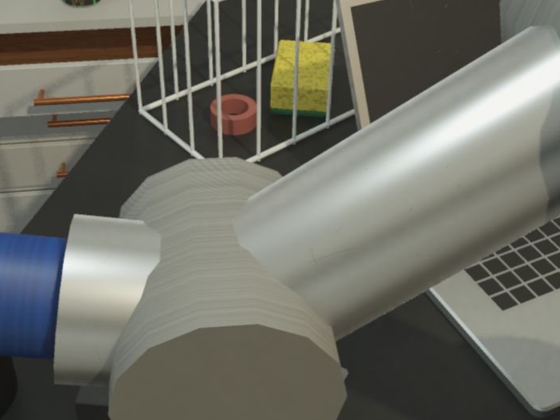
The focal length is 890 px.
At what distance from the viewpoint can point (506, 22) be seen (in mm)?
400

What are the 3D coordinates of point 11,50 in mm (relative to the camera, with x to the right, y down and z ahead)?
(-464, -276, 1550)

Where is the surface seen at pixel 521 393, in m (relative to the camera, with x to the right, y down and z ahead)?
(0.183, 0.139, 0.675)

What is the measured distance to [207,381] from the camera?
1.183 ft

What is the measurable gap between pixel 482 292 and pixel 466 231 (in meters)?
0.41

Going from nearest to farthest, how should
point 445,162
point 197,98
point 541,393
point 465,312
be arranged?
point 445,162 < point 541,393 < point 465,312 < point 197,98

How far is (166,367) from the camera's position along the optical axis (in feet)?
1.16

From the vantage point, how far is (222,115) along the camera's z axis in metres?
0.94

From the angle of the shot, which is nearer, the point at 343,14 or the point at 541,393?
the point at 541,393

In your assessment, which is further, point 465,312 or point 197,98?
point 197,98

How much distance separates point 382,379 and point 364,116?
0.765 ft

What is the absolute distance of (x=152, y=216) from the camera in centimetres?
40.1

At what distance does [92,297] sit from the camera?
14.43 inches

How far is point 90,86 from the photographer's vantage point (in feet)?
4.60

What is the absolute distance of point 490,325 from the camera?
0.73m

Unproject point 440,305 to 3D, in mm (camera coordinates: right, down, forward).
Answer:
(135, 80, 750)

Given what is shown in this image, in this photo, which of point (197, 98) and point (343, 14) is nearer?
point (343, 14)

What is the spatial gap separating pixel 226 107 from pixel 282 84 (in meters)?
0.07

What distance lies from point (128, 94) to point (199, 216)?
3.376ft

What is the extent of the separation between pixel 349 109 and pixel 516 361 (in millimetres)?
383

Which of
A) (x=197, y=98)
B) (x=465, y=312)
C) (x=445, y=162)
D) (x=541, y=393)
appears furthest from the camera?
(x=197, y=98)

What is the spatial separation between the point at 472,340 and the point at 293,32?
532 millimetres

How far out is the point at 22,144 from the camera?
62.00 inches
